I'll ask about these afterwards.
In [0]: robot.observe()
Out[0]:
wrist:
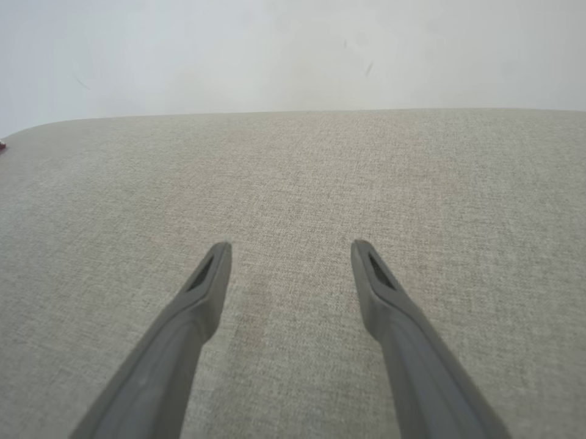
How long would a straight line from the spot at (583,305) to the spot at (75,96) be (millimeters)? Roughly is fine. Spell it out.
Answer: Eight hundred forty-two millimetres
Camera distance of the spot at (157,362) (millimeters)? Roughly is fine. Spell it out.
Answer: Sixty-four millimetres
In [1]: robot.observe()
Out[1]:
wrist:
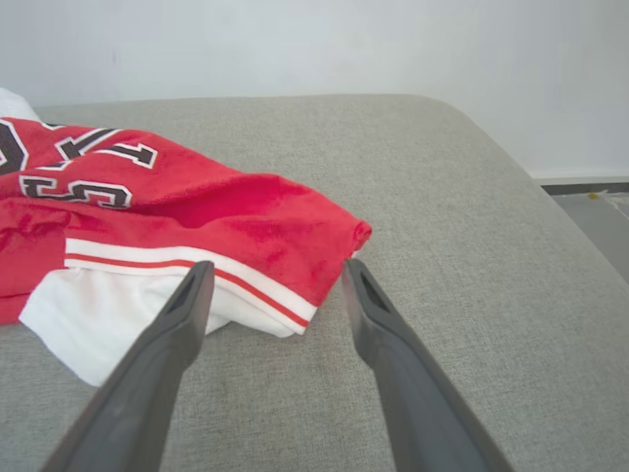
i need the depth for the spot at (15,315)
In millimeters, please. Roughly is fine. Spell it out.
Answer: One hundred sixty-four millimetres
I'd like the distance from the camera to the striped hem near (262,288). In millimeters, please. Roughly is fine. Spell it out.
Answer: One hundred sixty-one millimetres
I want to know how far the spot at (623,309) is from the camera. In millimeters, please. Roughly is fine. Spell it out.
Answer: Two hundred thirty-eight millimetres
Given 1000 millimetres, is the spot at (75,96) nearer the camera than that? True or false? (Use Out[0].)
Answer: True
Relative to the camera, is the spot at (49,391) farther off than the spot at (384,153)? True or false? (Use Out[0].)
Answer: False
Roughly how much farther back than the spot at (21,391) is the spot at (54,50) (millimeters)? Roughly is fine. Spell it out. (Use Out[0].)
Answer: Four hundred eighty-six millimetres
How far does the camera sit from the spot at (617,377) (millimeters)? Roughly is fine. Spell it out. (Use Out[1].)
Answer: One hundred ninety-eight millimetres
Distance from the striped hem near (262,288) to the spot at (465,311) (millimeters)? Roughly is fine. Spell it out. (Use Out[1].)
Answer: One hundred thirty-eight millimetres
